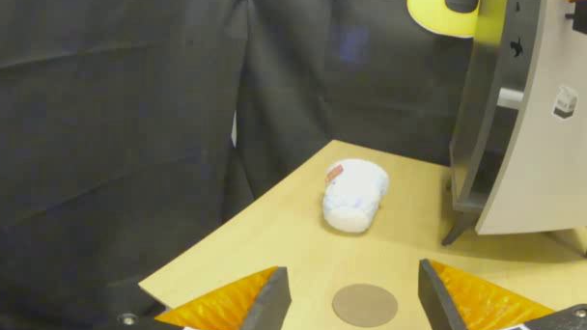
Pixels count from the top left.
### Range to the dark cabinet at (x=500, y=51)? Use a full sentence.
The distance from the camera to the dark cabinet at (x=500, y=51) is 346 millimetres.

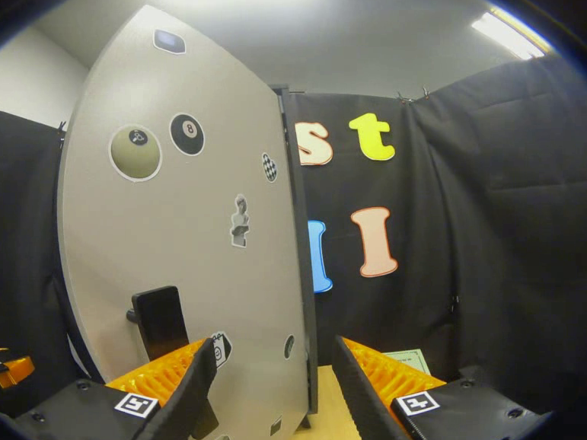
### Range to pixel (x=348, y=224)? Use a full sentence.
The distance from the camera to pixel (x=348, y=224) is 949 millimetres.

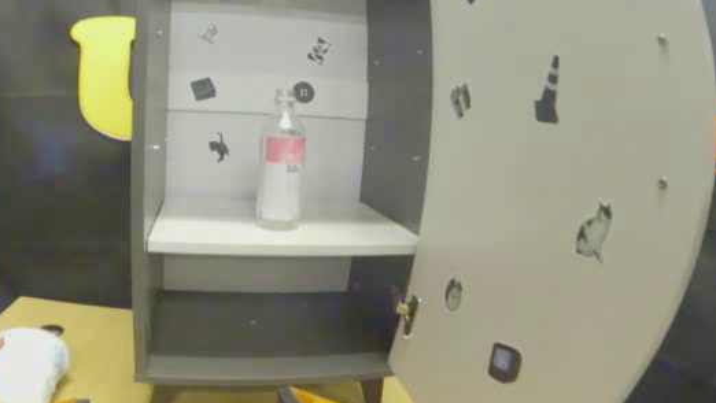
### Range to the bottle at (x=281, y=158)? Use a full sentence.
The distance from the camera to the bottle at (x=281, y=158) is 581 millimetres.

